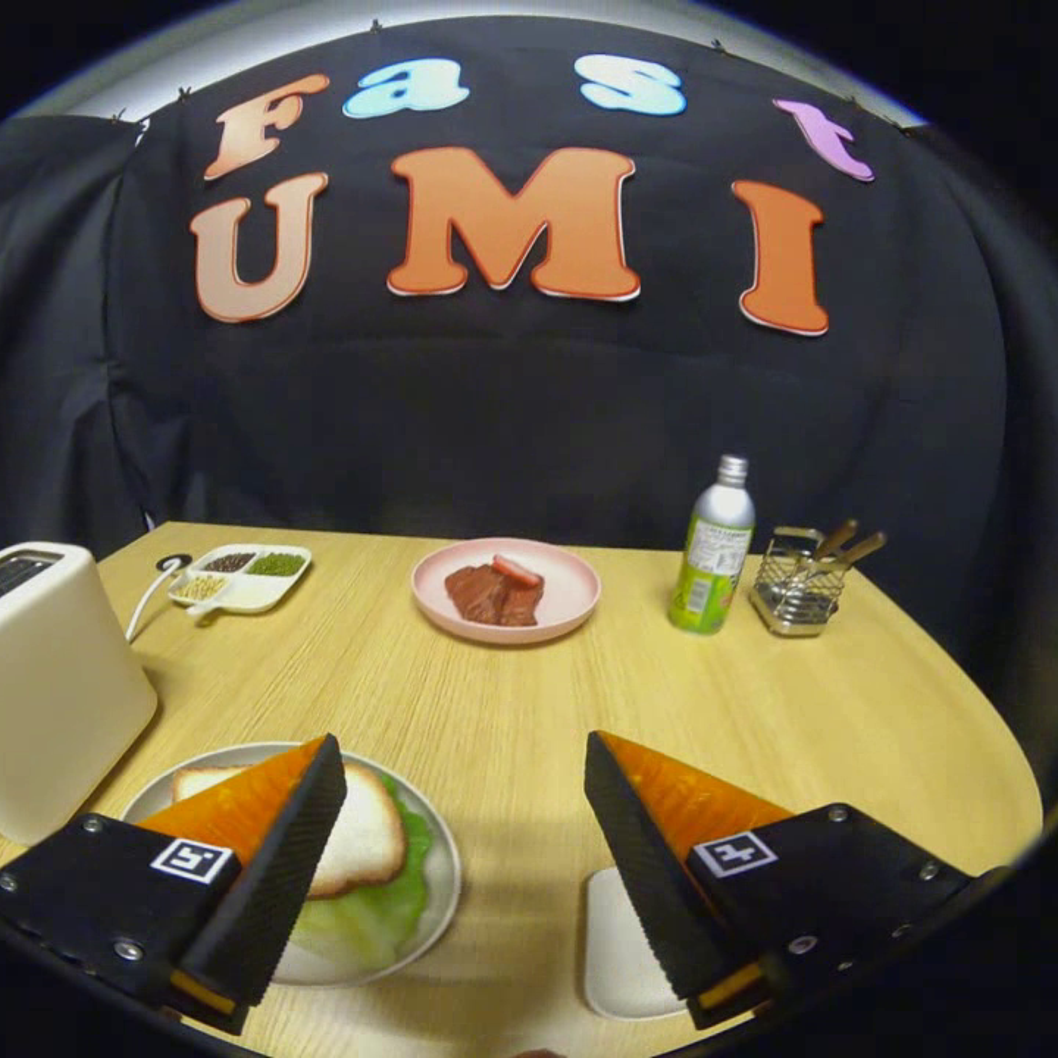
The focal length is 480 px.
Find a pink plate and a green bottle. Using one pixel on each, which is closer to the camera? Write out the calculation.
Pink plate: pixel (570, 591), depth ~ 52.3 cm
Green bottle: pixel (716, 547), depth ~ 40.9 cm
Depths: 40.9 < 52.3
Closer to the camera: green bottle
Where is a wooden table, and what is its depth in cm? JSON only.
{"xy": [763, 720], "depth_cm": 31.5}
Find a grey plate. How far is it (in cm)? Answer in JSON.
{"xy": [441, 860], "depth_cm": 20.6}
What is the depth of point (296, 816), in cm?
9.4
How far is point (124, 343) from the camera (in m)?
0.717
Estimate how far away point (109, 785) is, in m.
0.233
